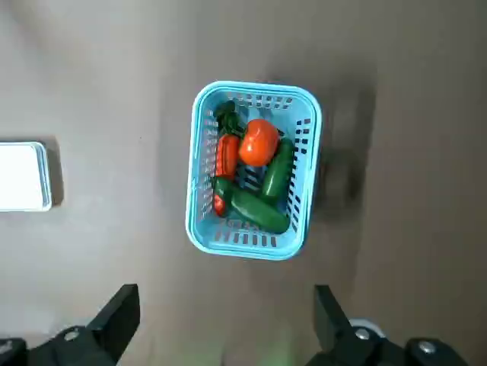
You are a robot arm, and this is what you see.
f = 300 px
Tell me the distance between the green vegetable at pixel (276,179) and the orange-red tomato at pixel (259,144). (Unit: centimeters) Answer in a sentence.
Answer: From the green vegetable at pixel (276,179) to the orange-red tomato at pixel (259,144) it is 8.2 cm.
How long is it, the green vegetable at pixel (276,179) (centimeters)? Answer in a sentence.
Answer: End to end, the green vegetable at pixel (276,179) spans about 13.0 cm.
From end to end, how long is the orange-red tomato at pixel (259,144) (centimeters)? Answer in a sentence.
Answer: The actual length of the orange-red tomato at pixel (259,144) is close to 8.5 cm.
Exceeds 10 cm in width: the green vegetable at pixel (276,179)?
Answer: No.
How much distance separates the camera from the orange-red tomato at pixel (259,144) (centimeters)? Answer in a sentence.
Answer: In this image, the depth of the orange-red tomato at pixel (259,144) is roughly 52.8 cm.
